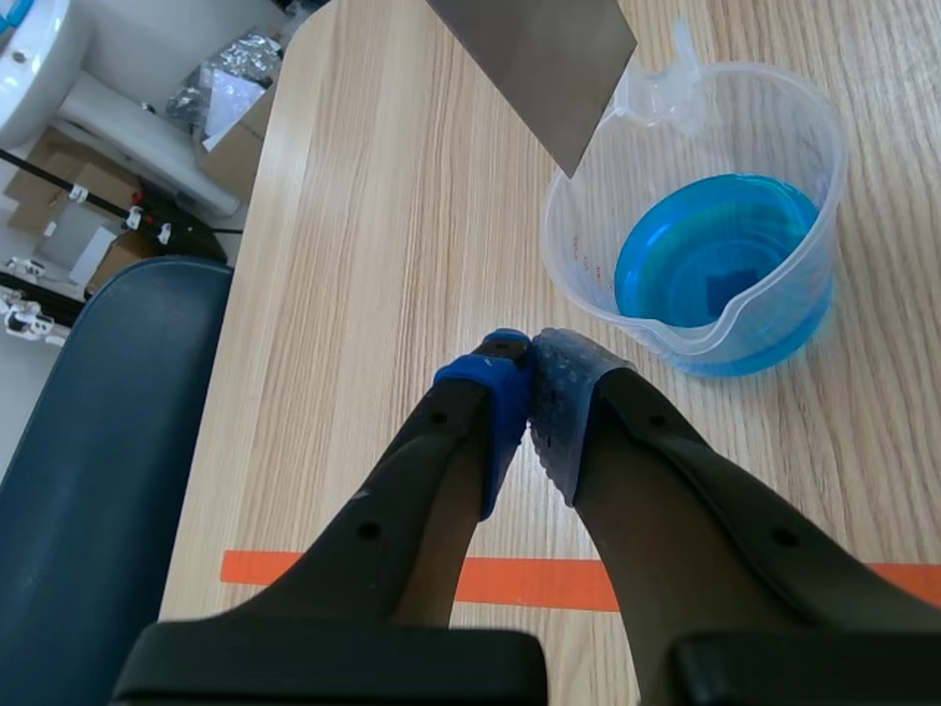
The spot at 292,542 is 0 millimeters above the work surface.
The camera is 241 millimeters above the work surface.
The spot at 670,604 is 153 millimeters above the work surface.
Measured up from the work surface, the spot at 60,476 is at 48 millimeters.
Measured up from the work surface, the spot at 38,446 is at 65 millimeters.
